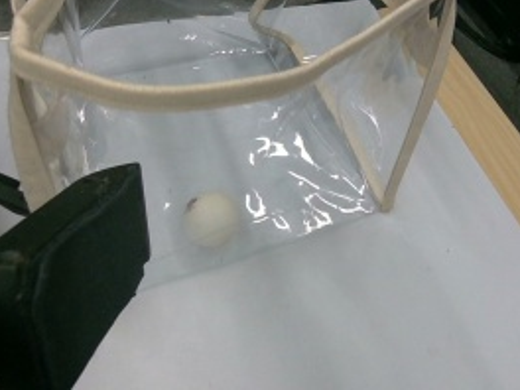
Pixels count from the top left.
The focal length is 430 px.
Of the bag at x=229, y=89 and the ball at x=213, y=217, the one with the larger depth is the ball.
